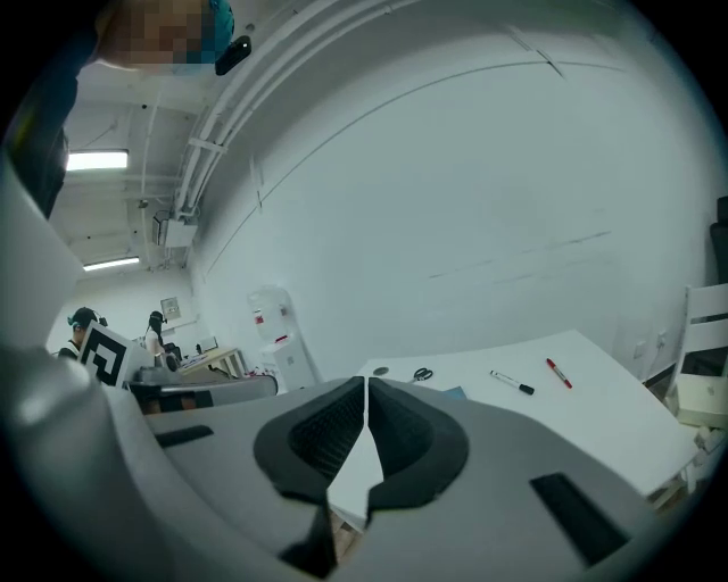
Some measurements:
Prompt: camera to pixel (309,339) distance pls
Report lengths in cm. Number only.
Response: 136.1

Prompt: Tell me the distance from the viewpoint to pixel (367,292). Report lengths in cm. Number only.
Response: 102.4

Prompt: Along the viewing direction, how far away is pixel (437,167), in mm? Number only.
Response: 707

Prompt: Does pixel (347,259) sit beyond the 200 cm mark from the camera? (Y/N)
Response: N

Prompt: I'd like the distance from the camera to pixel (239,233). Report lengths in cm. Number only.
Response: 164.2

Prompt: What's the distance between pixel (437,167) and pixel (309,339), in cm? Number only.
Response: 145.4

